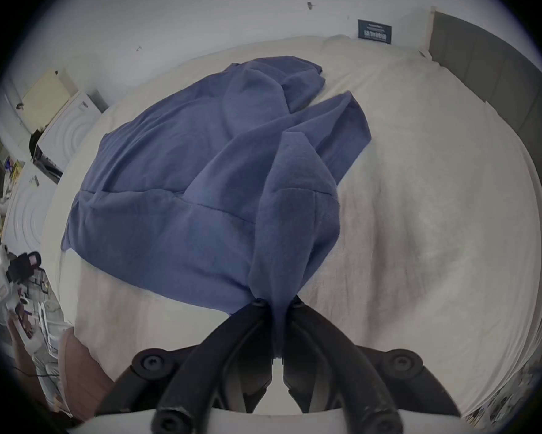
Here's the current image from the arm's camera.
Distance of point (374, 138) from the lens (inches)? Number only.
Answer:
6.2
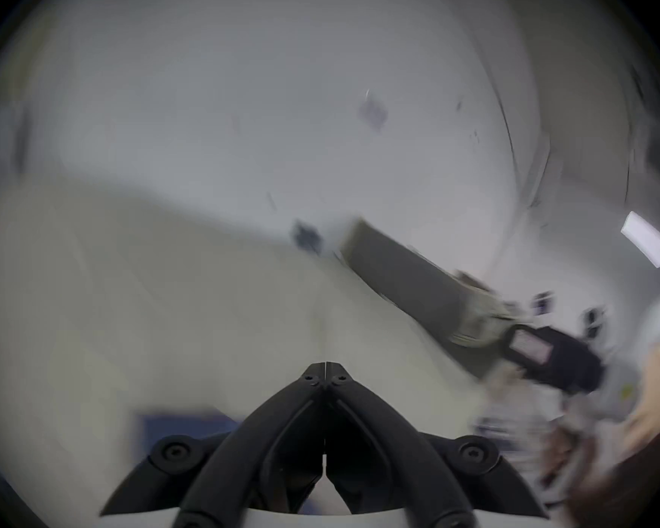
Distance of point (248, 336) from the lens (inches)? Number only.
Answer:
17.8
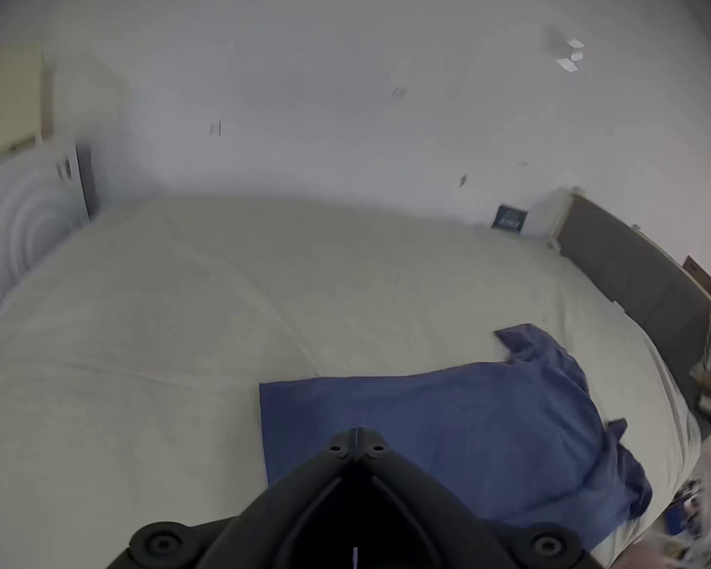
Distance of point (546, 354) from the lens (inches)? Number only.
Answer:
18.8
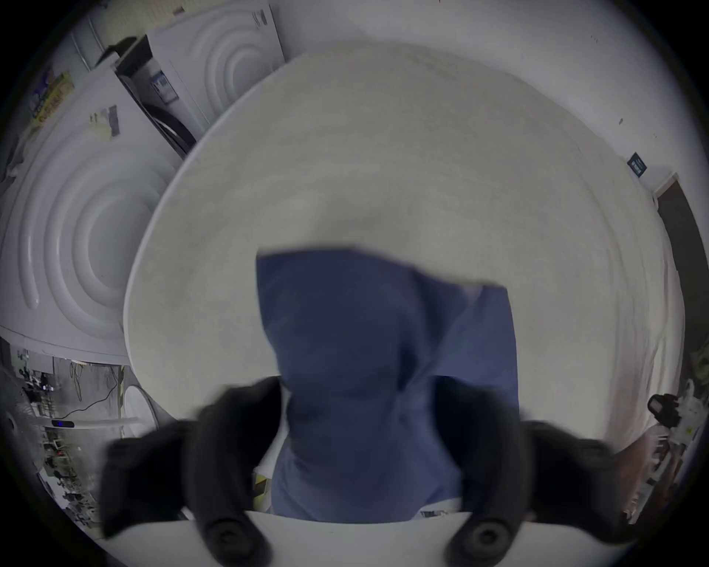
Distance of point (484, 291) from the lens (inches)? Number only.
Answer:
7.0
